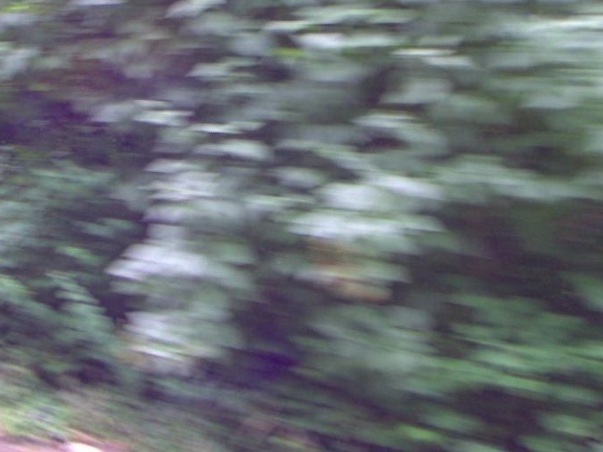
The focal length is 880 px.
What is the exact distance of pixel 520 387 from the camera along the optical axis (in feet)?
8.75

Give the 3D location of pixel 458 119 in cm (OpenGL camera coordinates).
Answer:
(44, 29, -262)

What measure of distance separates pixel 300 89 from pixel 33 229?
4.24 ft

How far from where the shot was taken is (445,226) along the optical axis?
2702 mm

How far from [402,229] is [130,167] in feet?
5.48

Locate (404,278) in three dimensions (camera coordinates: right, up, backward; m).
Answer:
(0.32, -0.16, -2.89)

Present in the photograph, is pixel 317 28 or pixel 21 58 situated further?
pixel 21 58

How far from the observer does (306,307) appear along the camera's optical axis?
110 inches

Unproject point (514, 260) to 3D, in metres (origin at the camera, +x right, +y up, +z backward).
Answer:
(0.76, -0.12, -3.38)

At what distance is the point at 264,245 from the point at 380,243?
59cm

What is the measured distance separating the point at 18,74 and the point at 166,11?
773mm

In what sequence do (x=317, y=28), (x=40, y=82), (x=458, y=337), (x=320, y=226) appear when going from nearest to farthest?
1. (x=320, y=226)
2. (x=317, y=28)
3. (x=458, y=337)
4. (x=40, y=82)

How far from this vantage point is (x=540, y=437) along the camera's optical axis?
3.70m

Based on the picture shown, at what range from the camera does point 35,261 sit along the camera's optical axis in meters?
3.63

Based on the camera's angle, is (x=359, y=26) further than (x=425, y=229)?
Yes

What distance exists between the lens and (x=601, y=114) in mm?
2616

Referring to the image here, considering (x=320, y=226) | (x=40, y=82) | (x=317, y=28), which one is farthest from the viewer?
(x=40, y=82)

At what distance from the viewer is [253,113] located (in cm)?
270

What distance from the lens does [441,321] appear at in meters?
2.98

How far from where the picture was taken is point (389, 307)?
2.91 m

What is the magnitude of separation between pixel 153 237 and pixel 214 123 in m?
0.57

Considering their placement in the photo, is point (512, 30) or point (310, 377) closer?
point (512, 30)

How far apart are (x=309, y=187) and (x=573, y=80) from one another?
794 millimetres
